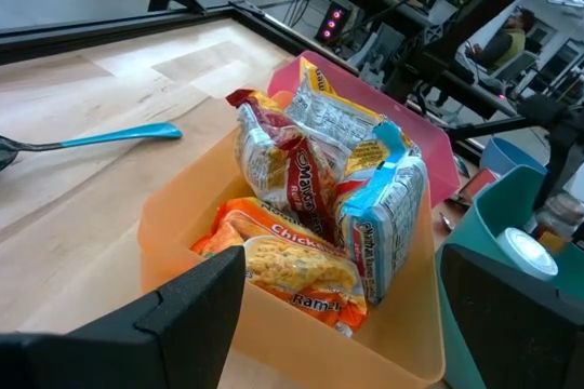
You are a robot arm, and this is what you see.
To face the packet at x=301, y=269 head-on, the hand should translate 1.7 cm to the left and 6.1 cm down.
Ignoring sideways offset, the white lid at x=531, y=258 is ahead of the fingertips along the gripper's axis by 12.1 cm.
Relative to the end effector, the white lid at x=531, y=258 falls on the right.
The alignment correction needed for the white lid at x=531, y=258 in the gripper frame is 14.5 cm to the right and 7.0 cm down.
